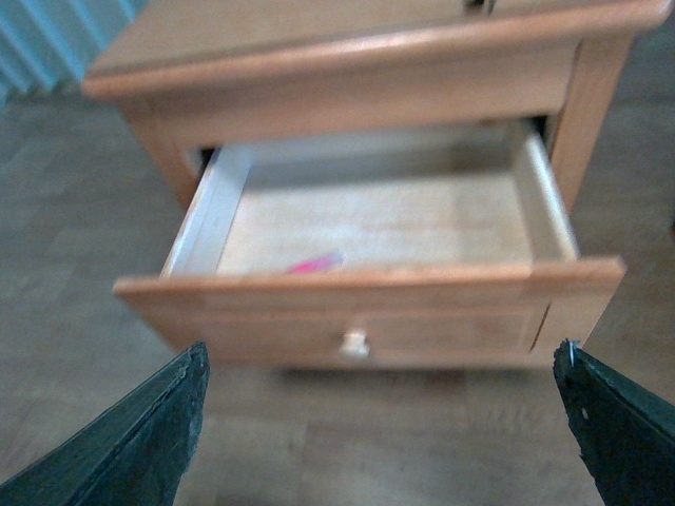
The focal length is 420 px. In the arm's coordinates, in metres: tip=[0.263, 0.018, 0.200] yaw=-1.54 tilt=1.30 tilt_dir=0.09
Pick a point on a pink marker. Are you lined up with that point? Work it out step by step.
Pink marker: at (313, 264)
Where the gripper would land, going straight down: below the image
Offset right in the image ≈ -0.083 m
Offset up in the image ≈ 0.256 m
Image right, in the arm's axes = (cos(yaw), sin(yaw)) = (cos(-1.54), sin(-1.54)) = (0.031, -1.000)
Image up, in the arm's axes = (-sin(yaw), cos(yaw)) = (1.000, 0.031)
Move = offset right × image right + offset up × image up = -0.083 × (0.031, -1.000) + 0.256 × (1.000, 0.031) = (0.253, 0.091) m
New position = tip + move = (0.263, 0.018) + (0.253, 0.091) = (0.516, 0.109) m
Length of the move = √(0.253² + 0.091²) = 0.269 m
Lined up (within 0.02 m)? 0.269 ≥ 0.02, so no
